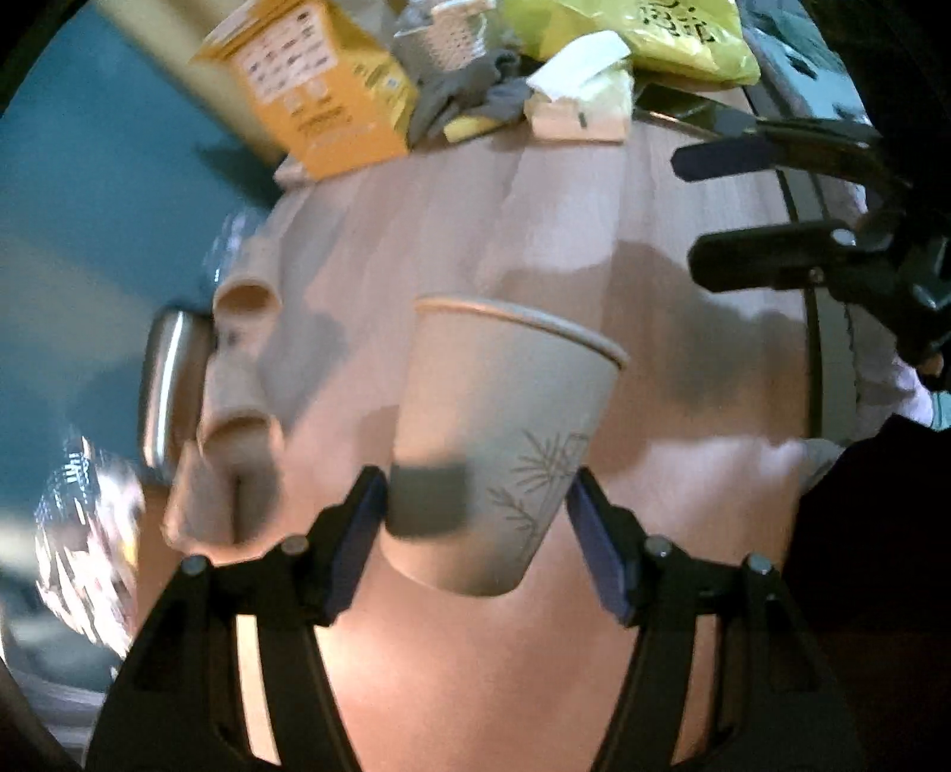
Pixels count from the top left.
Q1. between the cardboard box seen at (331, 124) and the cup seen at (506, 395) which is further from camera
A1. the cardboard box

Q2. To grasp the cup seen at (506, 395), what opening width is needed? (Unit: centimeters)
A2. around 5.2 centimeters

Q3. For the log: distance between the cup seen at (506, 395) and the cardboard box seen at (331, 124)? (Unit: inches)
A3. around 15.2 inches

